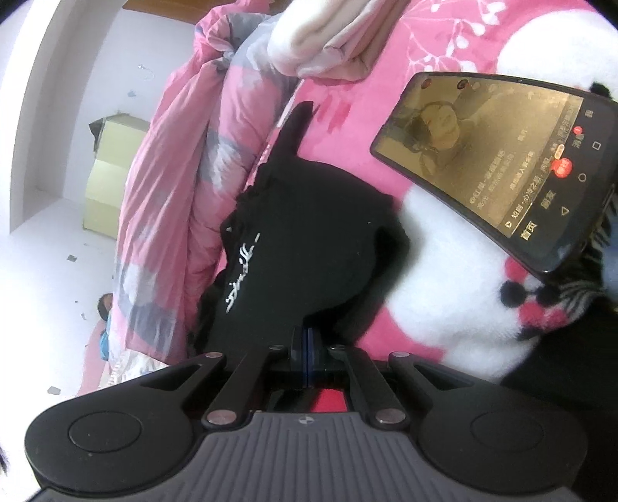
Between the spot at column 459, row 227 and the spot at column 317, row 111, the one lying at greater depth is the spot at column 317, row 111.
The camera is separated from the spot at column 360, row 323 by 14.7 centimeters.
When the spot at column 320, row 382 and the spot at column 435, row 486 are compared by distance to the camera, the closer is the spot at column 435, row 486.
